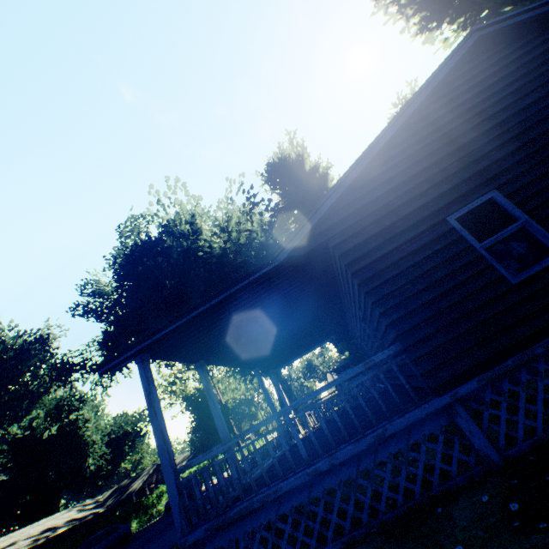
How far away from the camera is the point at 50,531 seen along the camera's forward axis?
30.5 meters

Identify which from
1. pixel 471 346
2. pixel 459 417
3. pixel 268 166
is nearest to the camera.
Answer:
pixel 459 417

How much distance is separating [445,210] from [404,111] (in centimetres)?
229

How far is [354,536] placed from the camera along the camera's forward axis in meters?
4.11

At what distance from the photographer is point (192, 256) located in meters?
27.5

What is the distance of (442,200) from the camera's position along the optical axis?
544 centimetres

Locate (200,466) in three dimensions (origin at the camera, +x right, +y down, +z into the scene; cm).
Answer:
(-1252, 3235, 4631)

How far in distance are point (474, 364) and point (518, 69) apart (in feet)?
21.2

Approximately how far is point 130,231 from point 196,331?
29.1 meters

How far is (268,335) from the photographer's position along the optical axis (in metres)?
9.62

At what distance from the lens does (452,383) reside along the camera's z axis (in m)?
4.37

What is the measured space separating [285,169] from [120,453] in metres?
57.9

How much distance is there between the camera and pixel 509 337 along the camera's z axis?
14.3ft

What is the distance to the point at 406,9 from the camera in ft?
41.3

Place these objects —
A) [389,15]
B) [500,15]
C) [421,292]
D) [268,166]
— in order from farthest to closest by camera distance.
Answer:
1. [268,166]
2. [389,15]
3. [500,15]
4. [421,292]

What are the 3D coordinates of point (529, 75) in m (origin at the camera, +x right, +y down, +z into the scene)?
(5.43, -4.24, 5.84)

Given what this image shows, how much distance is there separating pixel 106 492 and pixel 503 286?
57.4 metres

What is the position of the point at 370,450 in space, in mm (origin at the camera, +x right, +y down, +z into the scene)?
(1550, 2857, 4449)

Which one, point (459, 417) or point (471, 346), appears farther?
point (471, 346)

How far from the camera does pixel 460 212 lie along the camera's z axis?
5242 millimetres

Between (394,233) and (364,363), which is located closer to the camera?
(364,363)

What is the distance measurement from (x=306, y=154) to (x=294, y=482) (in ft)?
68.5
